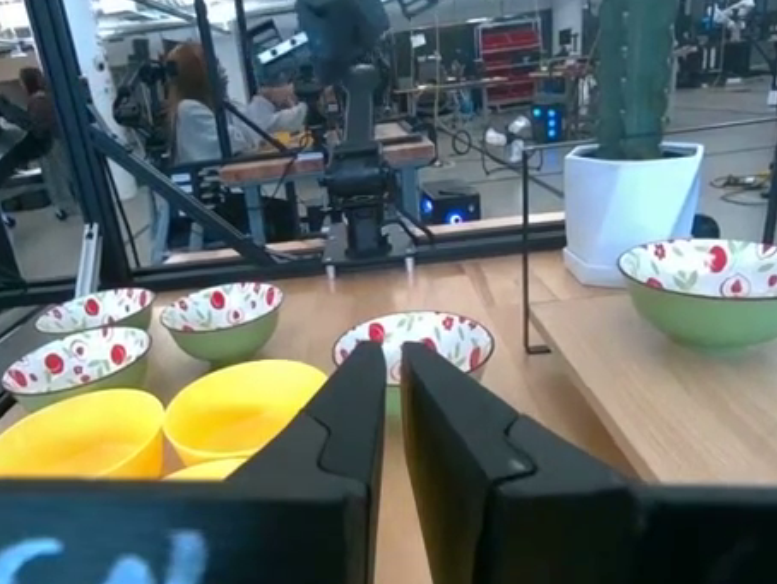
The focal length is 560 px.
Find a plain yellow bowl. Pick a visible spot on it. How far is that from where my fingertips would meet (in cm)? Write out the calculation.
Where the fingertips would meet: at (392, 377), depth ≈ 10.9 cm
Plain yellow bowl: at (230, 411), depth ≈ 46.0 cm
Forward = object depth − fingertip depth = 46.0 − 10.9 = 35.1 cm
Right of the fingertips ≈ -10.1 cm
Down from the fingertips ≈ 8.9 cm
Distance = √(forward² + right² + down²) = √(35.1² + (-10.1)² + 8.9²) = 37.6 cm
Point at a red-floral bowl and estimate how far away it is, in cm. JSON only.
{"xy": [721, 281], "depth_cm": 43.3}
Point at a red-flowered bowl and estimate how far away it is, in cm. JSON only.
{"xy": [442, 329], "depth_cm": 48.3}
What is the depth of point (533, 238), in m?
0.804
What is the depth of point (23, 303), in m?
0.920
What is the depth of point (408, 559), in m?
0.318
